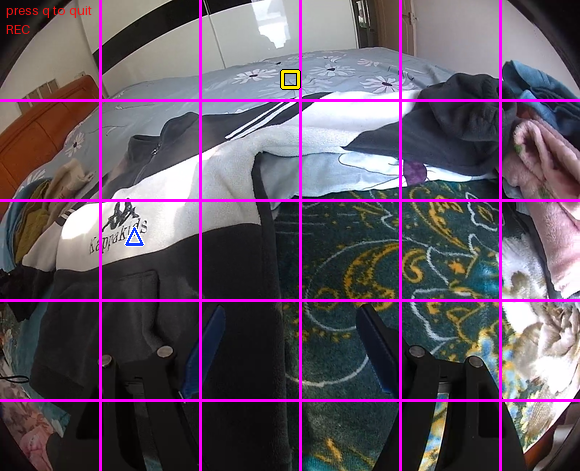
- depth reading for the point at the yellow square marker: 0.495 m
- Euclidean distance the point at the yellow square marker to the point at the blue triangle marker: 0.576 m
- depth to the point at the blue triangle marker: 0.202 m
